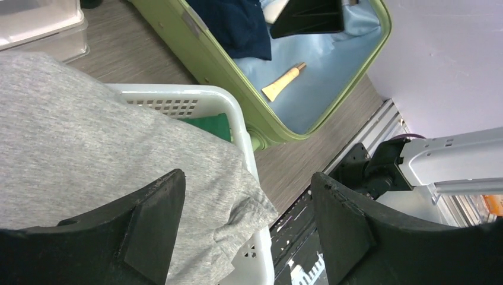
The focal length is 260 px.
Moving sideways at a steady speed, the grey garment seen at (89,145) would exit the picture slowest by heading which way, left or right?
right
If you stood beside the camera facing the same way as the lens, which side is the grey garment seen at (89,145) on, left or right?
left
